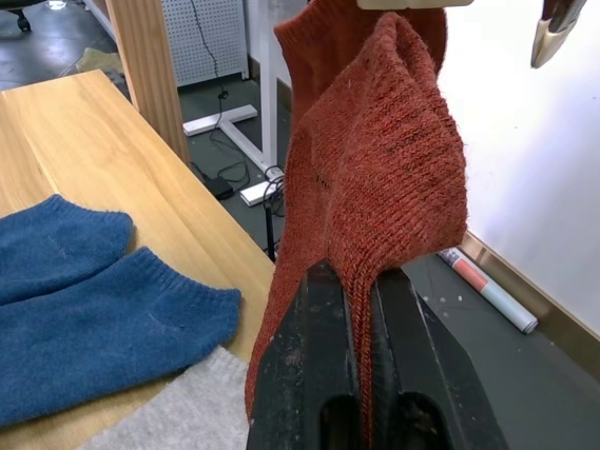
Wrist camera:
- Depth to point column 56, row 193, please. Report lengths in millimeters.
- 335 mm
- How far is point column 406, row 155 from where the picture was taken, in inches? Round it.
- 3 in
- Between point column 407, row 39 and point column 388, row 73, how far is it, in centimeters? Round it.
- 2 cm
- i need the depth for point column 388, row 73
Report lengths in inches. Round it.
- 4 in
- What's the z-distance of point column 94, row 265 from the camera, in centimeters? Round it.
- 27 cm
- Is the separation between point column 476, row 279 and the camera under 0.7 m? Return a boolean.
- false
